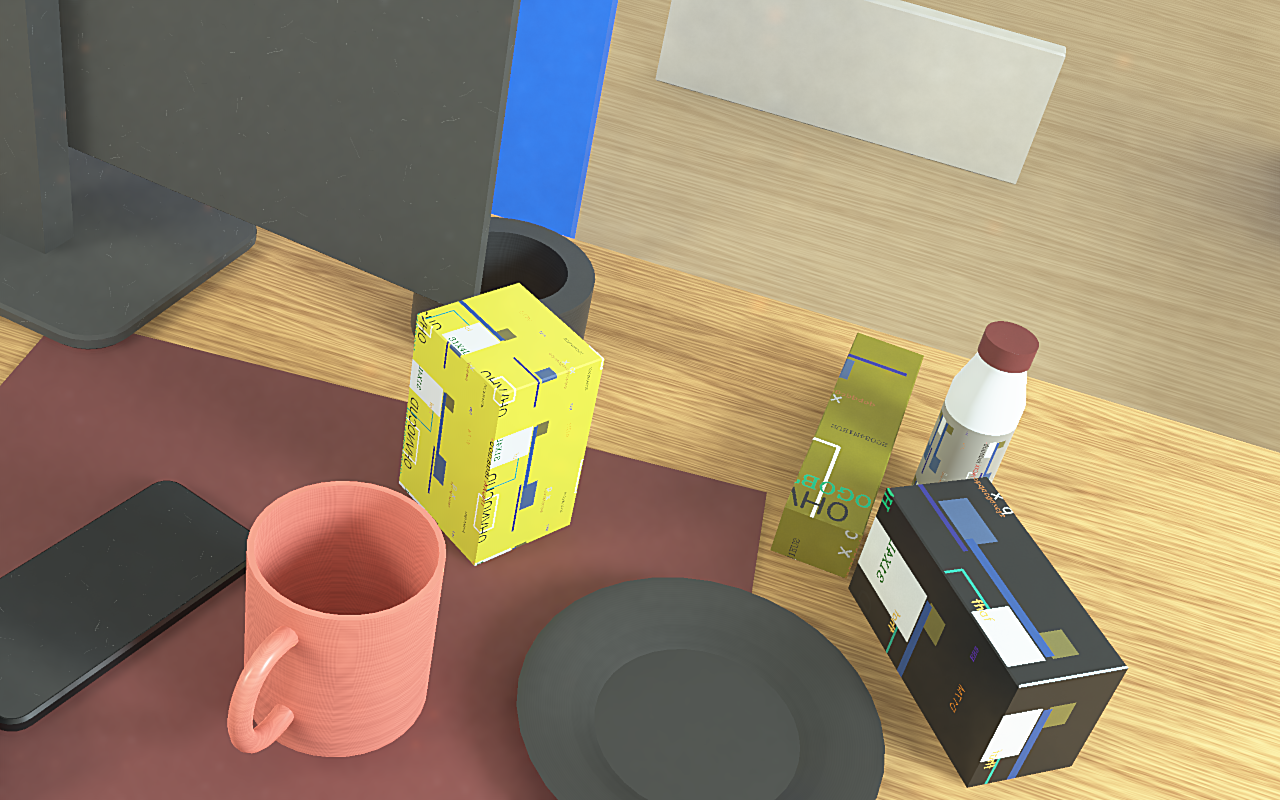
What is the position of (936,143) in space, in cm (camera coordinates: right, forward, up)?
(59.1, 294.7, 51.2)

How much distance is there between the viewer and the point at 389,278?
2.715 feet

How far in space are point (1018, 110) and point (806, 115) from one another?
1.363 ft

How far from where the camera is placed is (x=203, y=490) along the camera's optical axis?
778 mm

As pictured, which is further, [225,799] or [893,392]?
[893,392]

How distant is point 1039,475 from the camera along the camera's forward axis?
0.923 m

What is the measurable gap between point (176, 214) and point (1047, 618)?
0.595 metres

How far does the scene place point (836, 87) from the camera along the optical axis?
115.50 inches

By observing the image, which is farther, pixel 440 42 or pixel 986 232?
pixel 986 232

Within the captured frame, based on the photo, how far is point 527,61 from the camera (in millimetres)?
2116

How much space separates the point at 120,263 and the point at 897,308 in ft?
5.872

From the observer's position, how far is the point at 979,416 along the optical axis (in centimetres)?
81.0

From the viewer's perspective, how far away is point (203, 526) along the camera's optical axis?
0.747 meters

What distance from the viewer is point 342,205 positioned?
0.814 metres

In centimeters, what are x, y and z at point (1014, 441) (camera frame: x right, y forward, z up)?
(24.0, 94.6, -2.7)

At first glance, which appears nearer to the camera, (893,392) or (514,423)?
(514,423)

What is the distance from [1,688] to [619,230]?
6.448 ft
